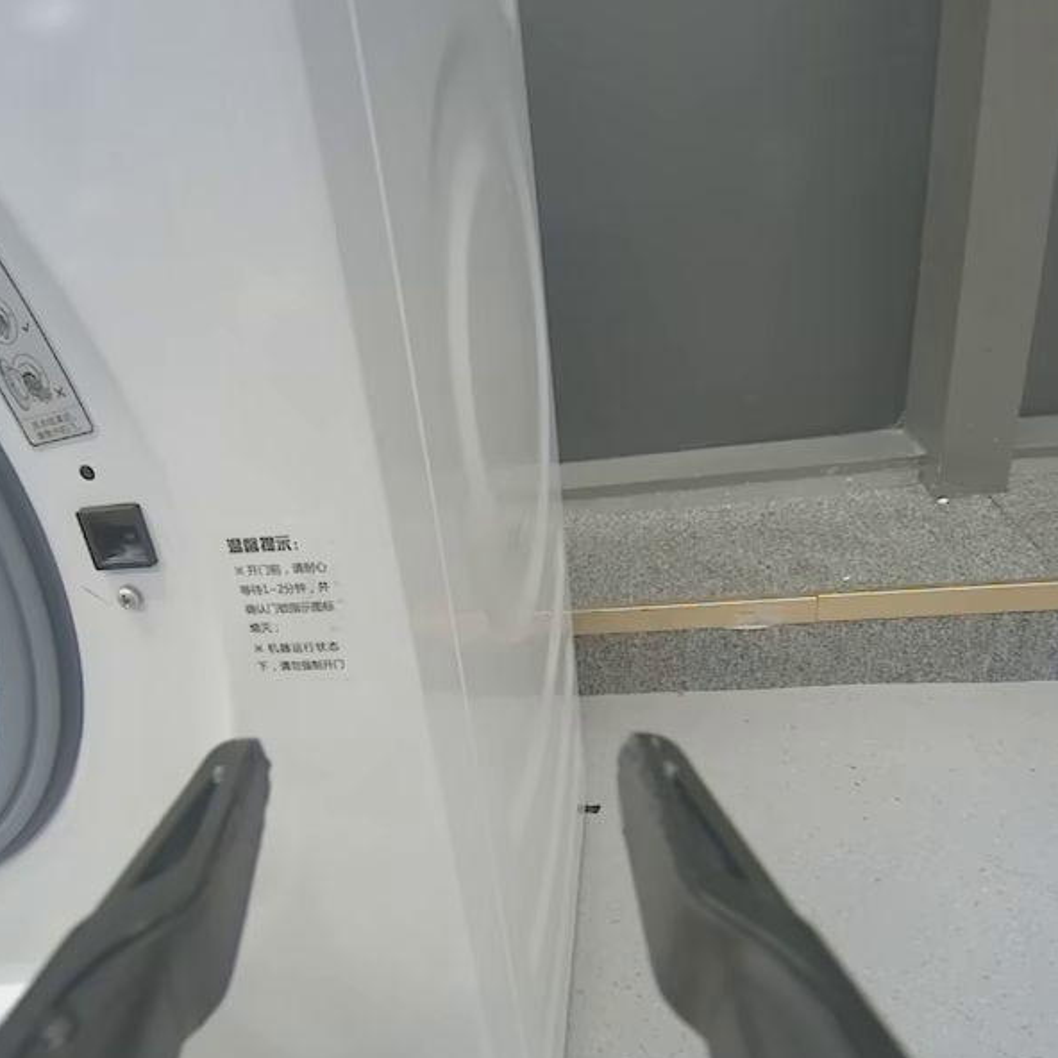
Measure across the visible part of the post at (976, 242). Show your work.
Actual span ~ 13.2 cm
Edges: (920, 237), (1045, 249)
Span in pixels = sqrt((1045 - 920)**2 + (249 - 237)**2) = 126 px
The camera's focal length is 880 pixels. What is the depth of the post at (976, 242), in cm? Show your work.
Distance from the camera = focal length * actual span / span in pixels = 880 * 13.2 / 126 = 92.2 cm
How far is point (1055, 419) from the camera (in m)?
1.094
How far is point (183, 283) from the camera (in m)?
0.234
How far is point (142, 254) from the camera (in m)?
0.232
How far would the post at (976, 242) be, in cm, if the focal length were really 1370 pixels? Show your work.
Distance from the camera = focal length * actual span / span in pixels = 1370 * 13.2 / 126 = 143.5 cm
